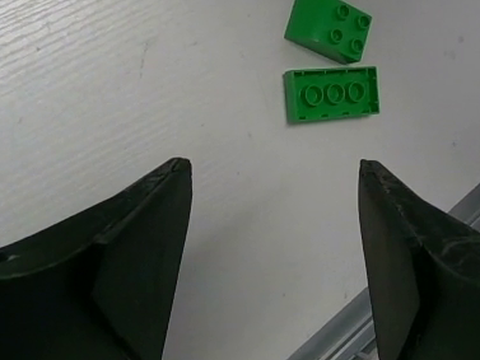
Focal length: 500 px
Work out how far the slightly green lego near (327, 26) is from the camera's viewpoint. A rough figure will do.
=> I'd estimate 0.30 m.
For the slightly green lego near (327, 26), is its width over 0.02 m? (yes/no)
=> yes
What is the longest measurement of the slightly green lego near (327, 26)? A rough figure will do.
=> I'd put the slightly green lego near (327, 26) at 0.05 m.
